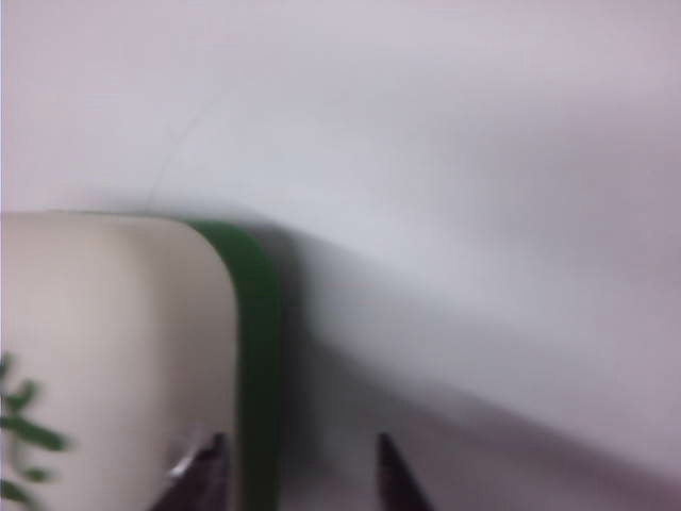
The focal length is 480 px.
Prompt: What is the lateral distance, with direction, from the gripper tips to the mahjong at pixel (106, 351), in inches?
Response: 1.6in to the left

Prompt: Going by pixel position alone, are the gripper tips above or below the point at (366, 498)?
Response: above

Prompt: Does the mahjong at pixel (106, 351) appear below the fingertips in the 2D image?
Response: no

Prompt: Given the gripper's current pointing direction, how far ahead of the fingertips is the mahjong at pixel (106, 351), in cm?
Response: 1.1cm

